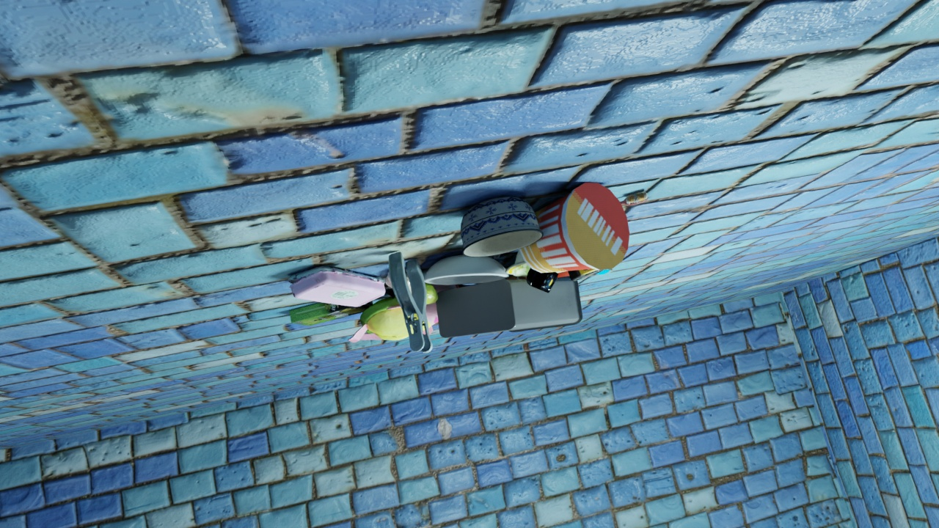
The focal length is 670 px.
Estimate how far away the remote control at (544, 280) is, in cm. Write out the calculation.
Edge pixels: (526, 274), (554, 283)
Actual span parallel to the image plane ~ 5.0 cm
Span in pixels = sqrt((554 - 526)**2 + (283 - 274)**2) = 29 px
Distance from the camera = focal length * actual span / span in pixels = 670 * 5.0 / 29 = 115.5 cm
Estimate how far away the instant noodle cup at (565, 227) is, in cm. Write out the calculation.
Edge pixels: (519, 251), (627, 251)
Actual span parallel to the image plane ~ 15.8 cm
Span in pixels = 627 - 519 = 108 px
Distance from the camera = focal length * actual span / span in pixels = 670 * 15.8 / 108 = 98.0 cm
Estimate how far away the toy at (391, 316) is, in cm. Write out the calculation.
Edge pixels: (349, 339), (436, 308)
Actual span parallel to the image plane ~ 18.5 cm
Span in pixels = sqrt((436 - 349)**2 + (339 - 308)**2) = 92 px
Distance from the camera = focal length * actual span / span in pixels = 670 * 18.5 / 92 = 134.7 cm
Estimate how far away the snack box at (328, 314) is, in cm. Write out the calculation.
Edge pixels: (291, 322), (367, 306)
Actual span parallel to the image plane ~ 15.7 cm
Span in pixels = sqrt((367 - 291)**2 + (322 - 306)**2) = 78 px
Distance from the camera = focal length * actual span / span in pixels = 670 * 15.7 / 78 = 134.9 cm
